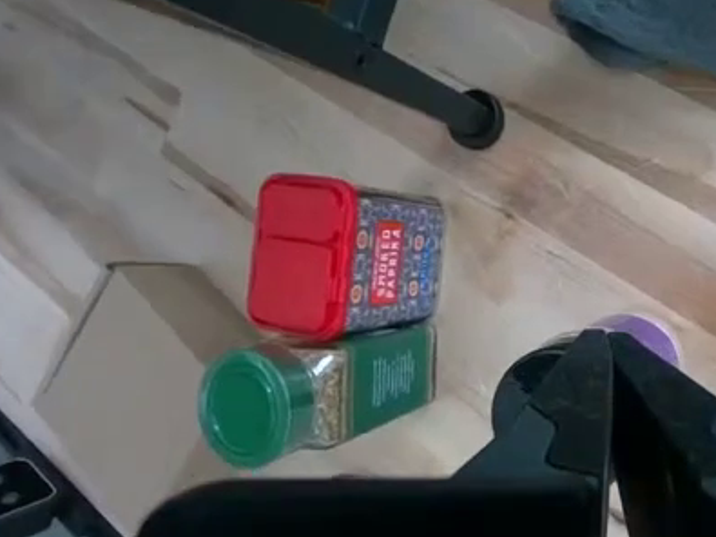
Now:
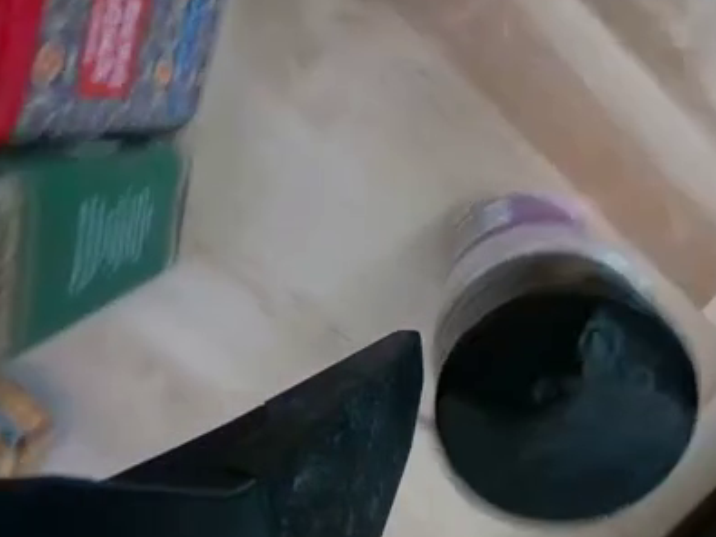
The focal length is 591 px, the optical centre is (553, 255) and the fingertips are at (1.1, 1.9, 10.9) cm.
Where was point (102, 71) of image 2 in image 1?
[381, 293]
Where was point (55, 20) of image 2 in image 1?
[357, 275]
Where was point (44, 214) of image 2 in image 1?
[356, 365]
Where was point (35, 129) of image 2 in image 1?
[353, 324]
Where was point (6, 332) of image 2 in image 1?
[345, 424]
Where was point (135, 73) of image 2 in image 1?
[398, 291]
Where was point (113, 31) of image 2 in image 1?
[384, 273]
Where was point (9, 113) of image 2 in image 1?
[342, 319]
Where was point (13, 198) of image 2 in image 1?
[343, 359]
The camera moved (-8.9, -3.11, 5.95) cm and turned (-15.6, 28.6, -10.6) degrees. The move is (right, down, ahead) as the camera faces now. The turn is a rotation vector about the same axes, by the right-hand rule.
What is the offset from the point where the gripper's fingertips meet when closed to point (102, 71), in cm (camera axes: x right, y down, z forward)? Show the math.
Same point in image 1: (381, 293)
Lens distortion: small
With the camera's turn undone = (381, 293) rotated by (15.6, -28.6, 10.6) degrees = (-37, 30)
Disparity in x = -37 - 102 = -139 px
Pixels from centre = -37 - 553 = -590 px
Depth = (focal length * move right - pixels from centre * move ahead) / disparity = (591 * (-8.9) - (-590) * 5.95) / (-139) = (-5259.9 - (-3510.5)) / (-139) = -1749.4 / (-139) = 12.6 cm
Right of the camera ~ -9.8 cm
Down from the camera ~ -4.0 cm
Offset = (right, down, depth) - fingertips = (-9.8, -4.0, 12.6) - (1.1, 1.9, 10.9) = (-10.9, -5.9, 1.7) cm
Between the fingers? no
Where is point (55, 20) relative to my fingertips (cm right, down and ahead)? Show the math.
Same point in image 1: (357, 275)
Lens distortion: small
With the camera's turn undone = (357, 275) rotated by (15.6, -28.6, 10.6) degrees = (-84, -8)
Disparity in x = -84 - 55 = -139 px
Pixels from centre = -84 - 553 = -637 px
Depth = (focal length * move right - pixels from centre * move ahead) / disparity = (591 * (-8.9) - (-637) * 5.95) / (-139) = (-5259.9 - (-3790.15)) / (-139) = -1469.75 / (-139) = 10.6 cm
Right of the camera ~ -9.1 cm
Down from the camera ~ -4.3 cm
Offset = (right, down, depth) - fingertips = (-9.1, -4.3, 10.6) - (1.1, 1.9, 10.9) = (-10.2, -6.2, -0.3) cm
Between the fingers? no
